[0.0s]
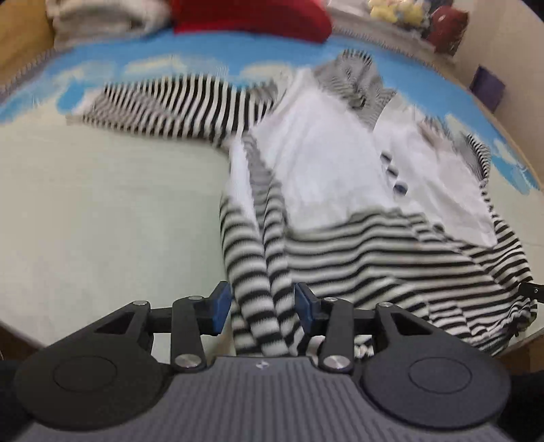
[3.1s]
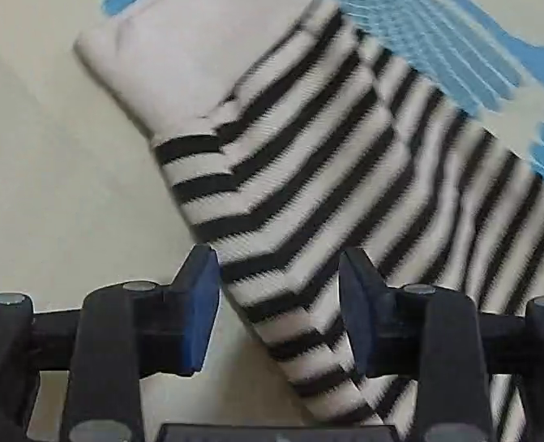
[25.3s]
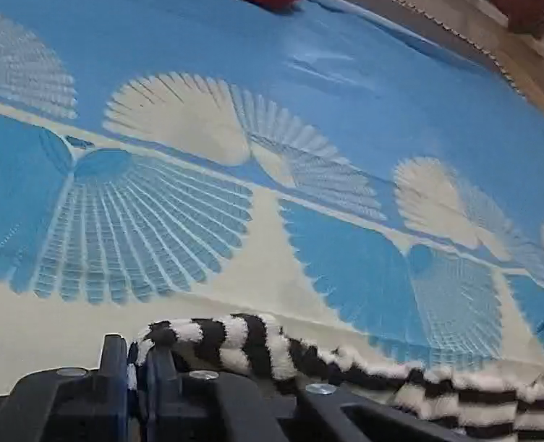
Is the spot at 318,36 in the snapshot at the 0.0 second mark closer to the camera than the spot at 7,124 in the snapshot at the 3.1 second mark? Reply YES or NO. NO
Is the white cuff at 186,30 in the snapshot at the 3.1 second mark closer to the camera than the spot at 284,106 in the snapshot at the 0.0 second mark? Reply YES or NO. YES
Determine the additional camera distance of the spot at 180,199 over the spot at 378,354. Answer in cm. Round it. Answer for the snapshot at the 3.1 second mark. 13 centimeters
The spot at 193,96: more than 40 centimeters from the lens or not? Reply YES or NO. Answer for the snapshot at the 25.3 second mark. YES
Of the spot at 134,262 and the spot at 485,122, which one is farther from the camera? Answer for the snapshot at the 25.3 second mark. the spot at 485,122
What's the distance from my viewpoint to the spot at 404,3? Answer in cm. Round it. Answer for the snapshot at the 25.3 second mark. 135 centimeters
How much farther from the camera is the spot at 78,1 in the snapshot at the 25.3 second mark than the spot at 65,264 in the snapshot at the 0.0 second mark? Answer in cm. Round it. 31 centimeters
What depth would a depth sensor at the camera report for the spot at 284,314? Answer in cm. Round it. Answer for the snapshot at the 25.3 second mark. 36 centimeters
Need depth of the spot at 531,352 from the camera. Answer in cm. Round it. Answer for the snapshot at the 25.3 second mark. 49 centimeters
